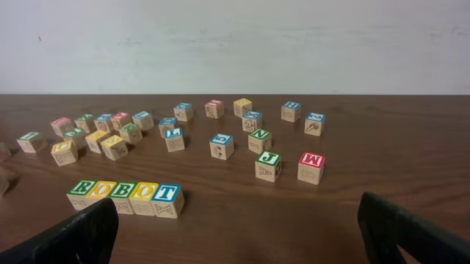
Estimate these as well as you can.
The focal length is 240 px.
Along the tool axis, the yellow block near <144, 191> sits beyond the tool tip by 7 in.
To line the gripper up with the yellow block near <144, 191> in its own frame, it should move 5 in left and 5 in down.
